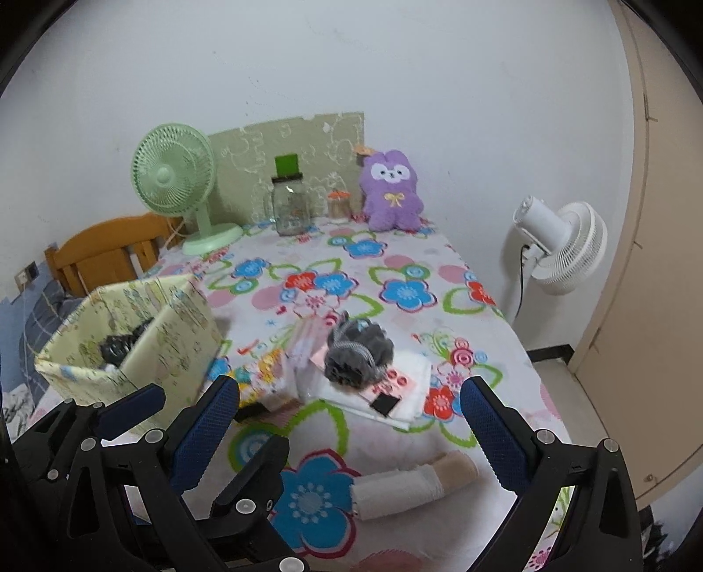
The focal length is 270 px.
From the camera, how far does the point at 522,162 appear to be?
609 millimetres

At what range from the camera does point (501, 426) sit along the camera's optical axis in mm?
74

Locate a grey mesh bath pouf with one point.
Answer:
(357, 352)

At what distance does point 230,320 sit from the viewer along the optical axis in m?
0.353

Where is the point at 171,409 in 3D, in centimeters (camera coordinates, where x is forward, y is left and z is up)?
(19.2, 16.0, -9.8)

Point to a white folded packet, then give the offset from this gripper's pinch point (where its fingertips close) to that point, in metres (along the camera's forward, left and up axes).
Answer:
[396, 396], offset (0.088, -0.039, -0.044)

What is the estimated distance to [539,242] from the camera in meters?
0.579

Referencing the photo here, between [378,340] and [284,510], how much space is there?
0.517 feet

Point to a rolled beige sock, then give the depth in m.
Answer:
[408,484], 0.155 m

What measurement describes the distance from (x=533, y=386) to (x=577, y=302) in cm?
108.2

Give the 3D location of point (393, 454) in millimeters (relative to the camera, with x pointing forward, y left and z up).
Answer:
(192, -36, -123)

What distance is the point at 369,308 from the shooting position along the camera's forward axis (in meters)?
0.356

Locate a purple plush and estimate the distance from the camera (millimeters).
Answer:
[391,193], 564 millimeters

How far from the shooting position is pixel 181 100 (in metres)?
0.494

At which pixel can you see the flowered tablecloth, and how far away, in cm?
(408, 264), 45.4 cm

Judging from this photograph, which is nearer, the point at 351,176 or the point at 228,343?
the point at 228,343

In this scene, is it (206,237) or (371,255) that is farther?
(206,237)

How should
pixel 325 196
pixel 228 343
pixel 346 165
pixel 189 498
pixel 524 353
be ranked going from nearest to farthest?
pixel 189 498 → pixel 524 353 → pixel 228 343 → pixel 346 165 → pixel 325 196

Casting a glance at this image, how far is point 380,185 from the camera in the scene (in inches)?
22.42

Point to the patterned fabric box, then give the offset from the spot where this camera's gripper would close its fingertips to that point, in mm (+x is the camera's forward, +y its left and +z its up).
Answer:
[127,342], offset (131, 288, -16)

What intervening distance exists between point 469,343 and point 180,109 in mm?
886

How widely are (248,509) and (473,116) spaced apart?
83.4cm

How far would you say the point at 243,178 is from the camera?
65.4 centimetres
